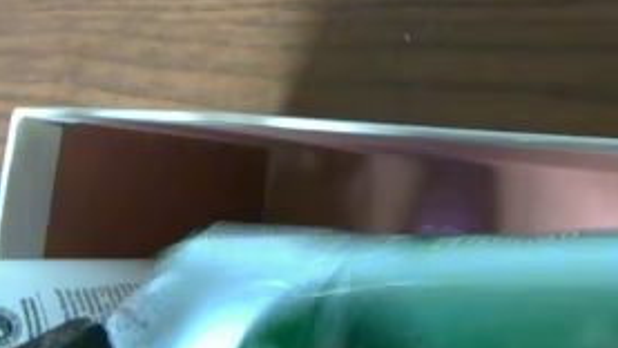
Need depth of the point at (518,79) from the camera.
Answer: Close to 204 millimetres.
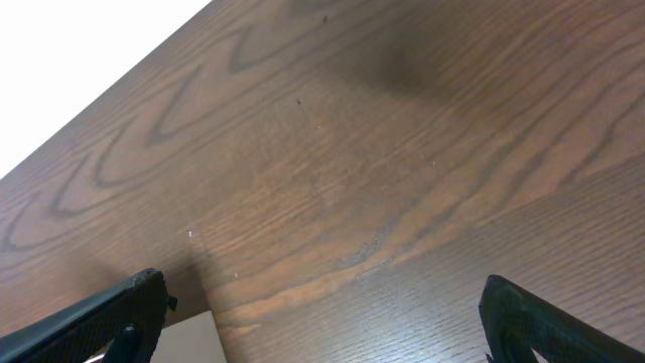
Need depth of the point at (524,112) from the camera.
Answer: Close to 251 millimetres.
